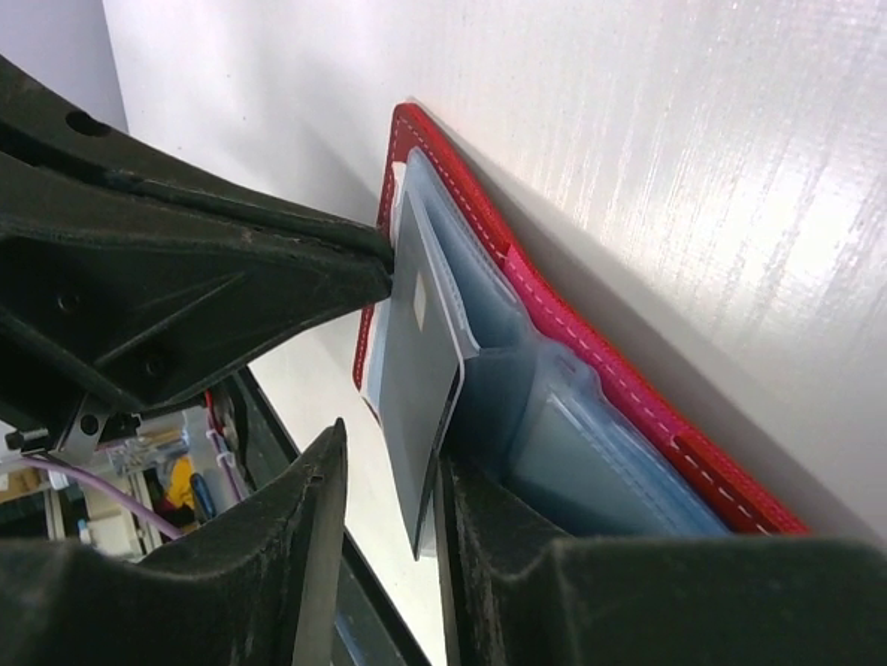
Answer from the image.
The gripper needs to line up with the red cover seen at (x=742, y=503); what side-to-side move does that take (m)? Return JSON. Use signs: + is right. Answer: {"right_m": 0.051}
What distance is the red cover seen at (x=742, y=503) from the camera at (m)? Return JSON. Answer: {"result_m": 0.080}
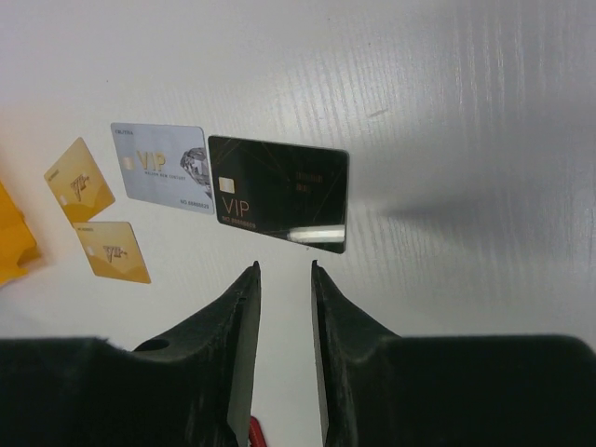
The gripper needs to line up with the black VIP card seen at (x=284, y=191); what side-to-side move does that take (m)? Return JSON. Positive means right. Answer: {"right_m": -0.002}
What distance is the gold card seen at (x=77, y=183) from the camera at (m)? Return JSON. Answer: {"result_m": 0.298}
